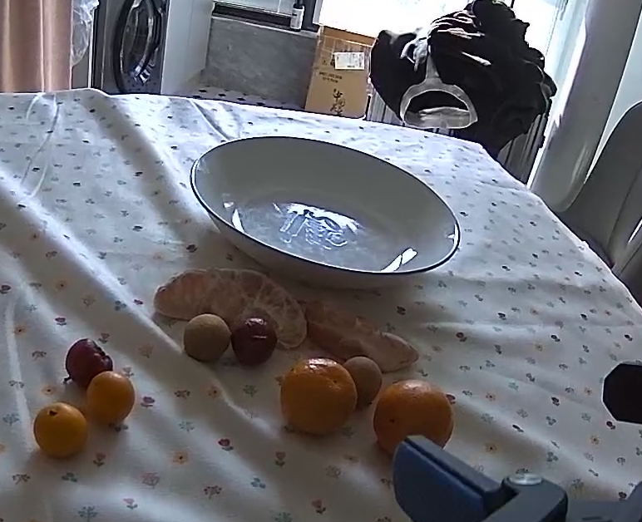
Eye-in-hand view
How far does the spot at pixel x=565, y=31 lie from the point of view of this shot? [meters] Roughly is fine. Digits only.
1.59
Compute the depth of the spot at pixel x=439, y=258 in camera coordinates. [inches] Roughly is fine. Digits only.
18
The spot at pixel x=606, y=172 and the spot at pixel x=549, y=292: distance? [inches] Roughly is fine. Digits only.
41
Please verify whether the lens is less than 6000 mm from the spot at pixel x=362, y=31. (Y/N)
Y
